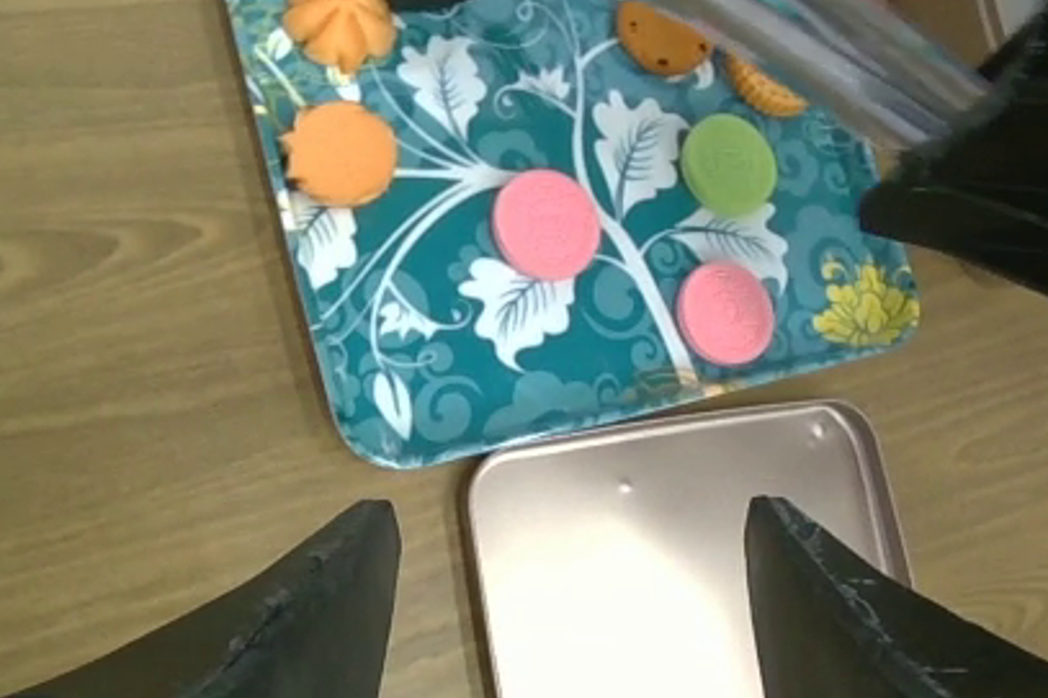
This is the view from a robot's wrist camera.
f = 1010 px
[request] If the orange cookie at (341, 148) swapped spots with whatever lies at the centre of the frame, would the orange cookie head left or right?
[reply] right
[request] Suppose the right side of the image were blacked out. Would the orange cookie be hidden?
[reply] no
